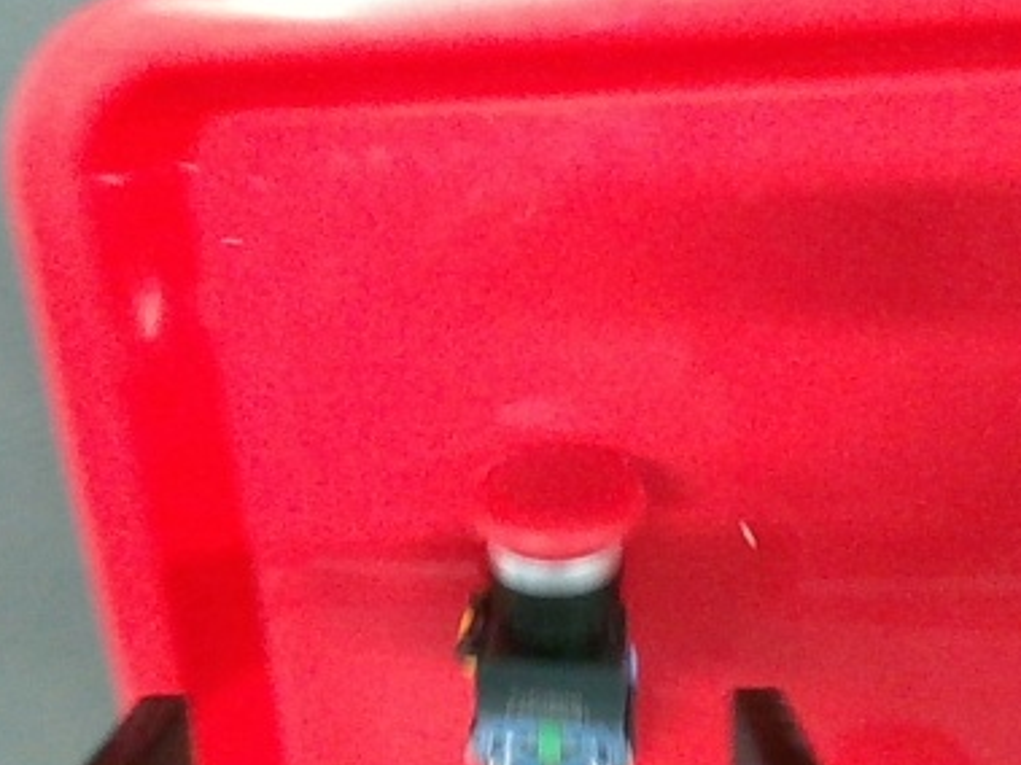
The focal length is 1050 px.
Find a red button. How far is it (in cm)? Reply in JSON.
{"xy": [561, 499], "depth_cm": 23.0}
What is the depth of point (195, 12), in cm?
19.4
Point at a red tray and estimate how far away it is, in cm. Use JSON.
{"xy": [949, 257], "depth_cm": 21.2}
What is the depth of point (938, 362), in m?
0.22
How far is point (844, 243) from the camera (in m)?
0.21
